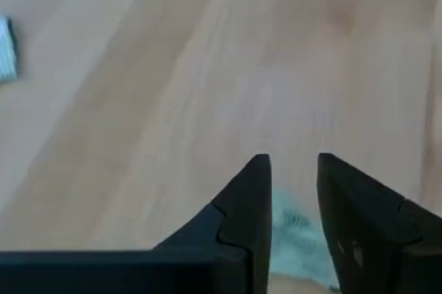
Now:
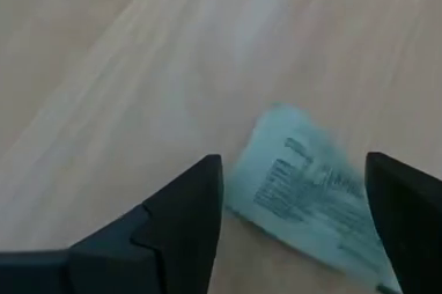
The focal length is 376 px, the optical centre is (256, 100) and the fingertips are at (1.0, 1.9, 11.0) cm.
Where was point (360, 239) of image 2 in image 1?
[314, 257]
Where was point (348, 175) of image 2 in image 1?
[303, 213]
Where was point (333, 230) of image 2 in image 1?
[298, 256]
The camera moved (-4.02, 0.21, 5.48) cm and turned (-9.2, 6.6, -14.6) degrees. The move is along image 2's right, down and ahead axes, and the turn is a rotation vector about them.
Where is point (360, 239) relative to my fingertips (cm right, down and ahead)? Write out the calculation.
In image 1: (314, 257)
Lens distortion: small
Corrected for the turn = (314, 257) rotated by (9.2, -6.6, 14.6) degrees = (237, 193)
Disparity in x = 237 − 360 = -123 px
Pixels from centre = 237 − 256 = -19 px
Depth = (focal length × move right − pixels from centre × move ahead) / disparity = (376 × (-4.02) − (-19) × 5.48) / (-123) = (-1511.52 − (-104.12)) / (-123) = -1407.4 / (-123) = 11.4 cm
Right of the camera = (x − centre x) × depth / focal length = (360 − 256) × 11.4 / 376 = 3.2 cm
Down from the camera = (y − centre y) × depth / focal length = (239 − 100) × 11.4 / 376 = 4.2 cm
From the fingertips = (right, down, depth) − fingertips = (3.2, 4.2, 11.4) − (1.0, 1.9, 11.0) = (2.2, 2.3, 0.4) cm
Between the fingers? no
